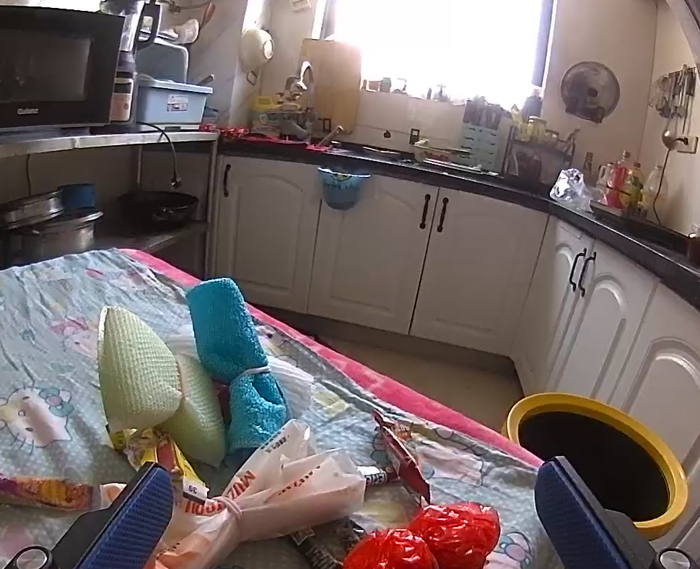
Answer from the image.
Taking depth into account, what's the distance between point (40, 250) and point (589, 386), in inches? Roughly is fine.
Approx. 53 in
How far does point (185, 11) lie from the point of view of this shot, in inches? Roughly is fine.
Approx. 63 in
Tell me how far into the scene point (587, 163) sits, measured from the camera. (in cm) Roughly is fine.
Approx. 181 cm
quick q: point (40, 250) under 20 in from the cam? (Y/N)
N
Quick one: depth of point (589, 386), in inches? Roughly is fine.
Approx. 36 in
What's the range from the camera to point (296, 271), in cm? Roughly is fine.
Approx. 172 cm
